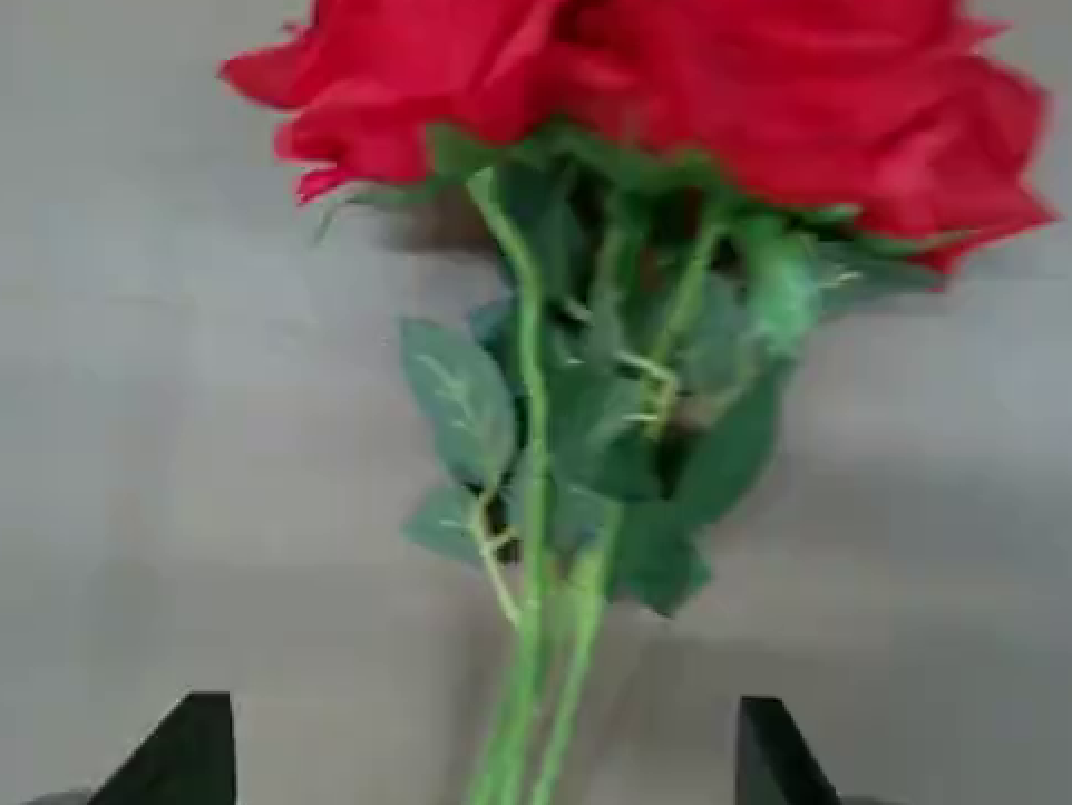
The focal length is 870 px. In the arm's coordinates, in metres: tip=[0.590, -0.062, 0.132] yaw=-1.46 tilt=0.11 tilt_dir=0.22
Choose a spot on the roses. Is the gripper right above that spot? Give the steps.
Roses: pixel (669, 52)
Where the gripper would land: (519, 587)
Error right in the picture ≈ 0.035 m
Error up in the picture ≈ 0.128 m
Picture right, in the arm's axes = (cos(yaw), sin(yaw)) = (cos(-1.46), sin(-1.46)) = (0.111, -0.994)
Picture up, in the arm's axes = (-sin(yaw), cos(yaw)) = (0.994, 0.111)
Move = error right × picture right + error up × picture up = 0.035 × (0.111, -0.994) + 0.128 × (0.994, 0.111) = (0.131, -0.021) m
New position = tip + move = (0.590, -0.062) + (0.131, -0.021) = (0.721, -0.083) m
Length of the move = √(0.131² + (-0.021)²) = 0.133 m
Lined up (within 0.02 m)? 0.133 ≥ 0.02, so no
